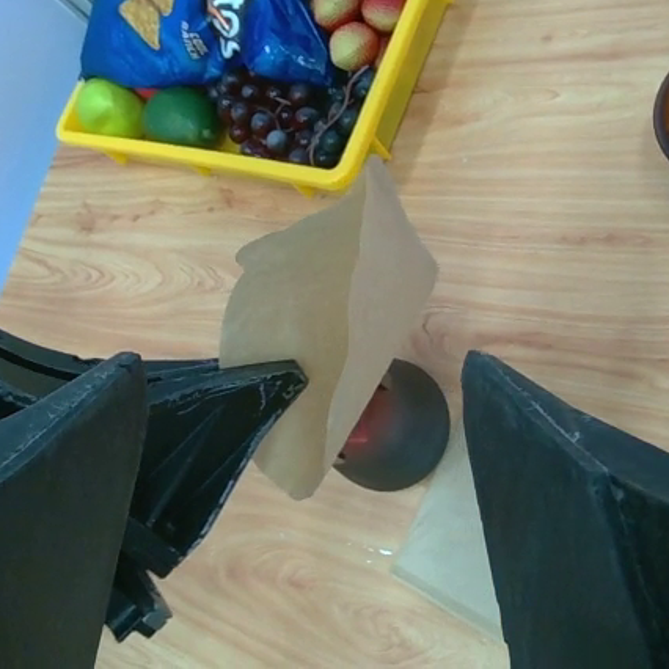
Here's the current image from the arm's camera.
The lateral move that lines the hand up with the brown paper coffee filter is 0.017 m right.
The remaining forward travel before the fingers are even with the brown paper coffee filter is 0.072 m.
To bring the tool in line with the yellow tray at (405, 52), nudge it right.
